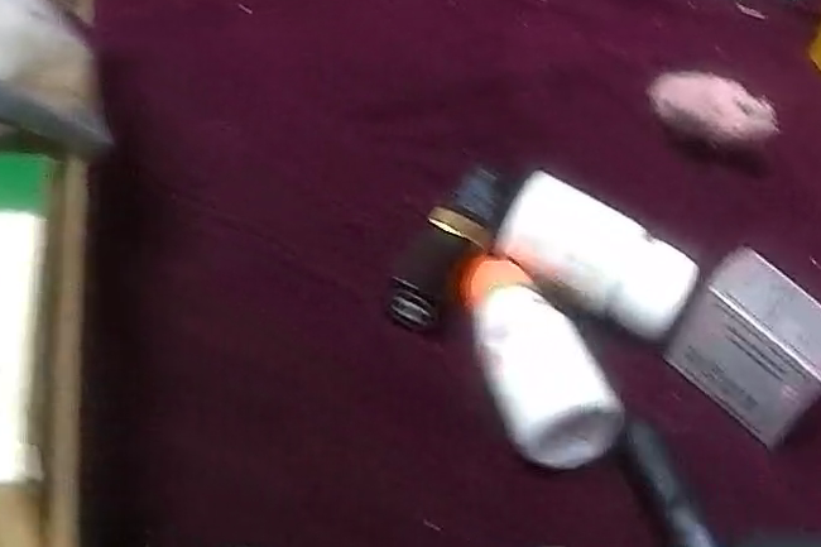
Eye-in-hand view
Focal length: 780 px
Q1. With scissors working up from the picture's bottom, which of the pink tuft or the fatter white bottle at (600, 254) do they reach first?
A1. the fatter white bottle

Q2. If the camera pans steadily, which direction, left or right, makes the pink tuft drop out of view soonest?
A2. left

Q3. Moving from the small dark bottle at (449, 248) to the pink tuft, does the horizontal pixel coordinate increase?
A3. yes

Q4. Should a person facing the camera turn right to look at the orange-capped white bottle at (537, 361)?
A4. no

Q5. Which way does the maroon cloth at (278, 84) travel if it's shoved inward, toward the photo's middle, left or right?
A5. right

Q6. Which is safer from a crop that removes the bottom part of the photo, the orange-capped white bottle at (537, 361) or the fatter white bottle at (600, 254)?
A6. the fatter white bottle

